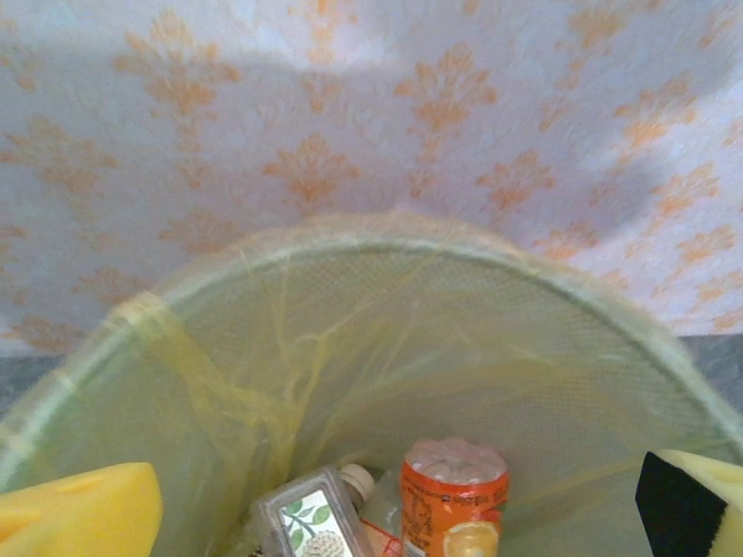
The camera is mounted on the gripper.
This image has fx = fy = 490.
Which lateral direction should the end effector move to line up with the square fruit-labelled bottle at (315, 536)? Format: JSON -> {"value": "left"}
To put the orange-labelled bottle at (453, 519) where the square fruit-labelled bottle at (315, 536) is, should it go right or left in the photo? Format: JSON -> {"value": "left"}
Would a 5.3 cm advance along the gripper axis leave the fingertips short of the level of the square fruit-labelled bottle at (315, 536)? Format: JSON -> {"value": true}
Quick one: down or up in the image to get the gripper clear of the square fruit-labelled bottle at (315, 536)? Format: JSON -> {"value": "up"}
